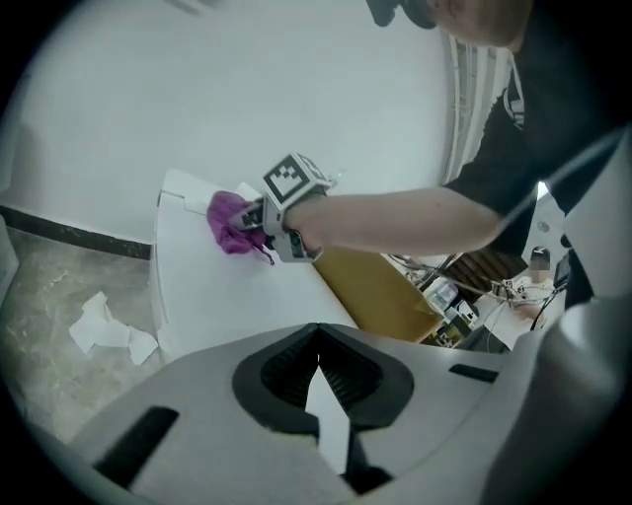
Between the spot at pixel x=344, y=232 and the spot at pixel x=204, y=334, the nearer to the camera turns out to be the spot at pixel x=204, y=334.
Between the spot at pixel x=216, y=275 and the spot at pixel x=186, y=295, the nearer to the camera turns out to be the spot at pixel x=186, y=295.
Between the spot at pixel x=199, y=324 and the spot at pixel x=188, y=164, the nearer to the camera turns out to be the spot at pixel x=199, y=324.
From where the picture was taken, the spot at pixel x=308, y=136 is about 58.3 cm away.
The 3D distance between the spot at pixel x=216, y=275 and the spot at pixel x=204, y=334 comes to 8.8 cm.
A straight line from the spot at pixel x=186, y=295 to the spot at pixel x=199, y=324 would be 3.7 cm long.
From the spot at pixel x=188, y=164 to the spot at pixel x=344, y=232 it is 59.8 cm.
